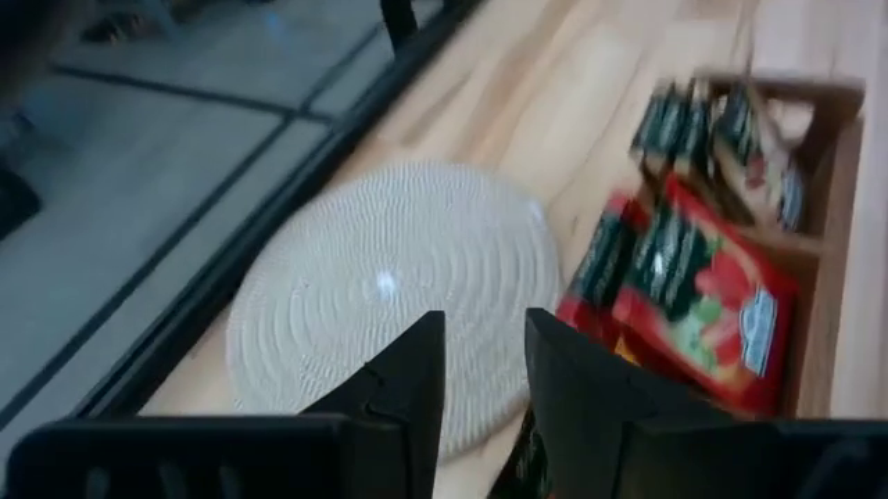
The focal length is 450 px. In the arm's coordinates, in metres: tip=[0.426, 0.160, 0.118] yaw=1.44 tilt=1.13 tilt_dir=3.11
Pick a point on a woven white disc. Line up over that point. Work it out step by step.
Woven white disc: at (423, 240)
Spot straight below the gripper: (526, 472)
Offset right in the picture ≈ -0.044 m
Offset up in the picture ≈ 0.131 m
Picture right, in the arm's axes = (cos(yaw), sin(yaw)) = (cos(1.44), sin(1.44)) = (0.130, 0.991)
Picture up, in the arm's axes = (-sin(yaw), cos(yaw)) = (-0.991, 0.130)
Move = offset right × picture right + offset up × picture up = -0.044 × (0.130, 0.991) + 0.131 × (-0.991, 0.130) = (-0.136, -0.027) m
Target = tip + move = (0.426, 0.160) + (-0.136, -0.027) = (0.290, 0.133) m
Length of the move = √((-0.136)² + (-0.027)²) = 0.139 m
Lined up before the move (within 0.02 m)? 0.139 ≥ 0.02, so no
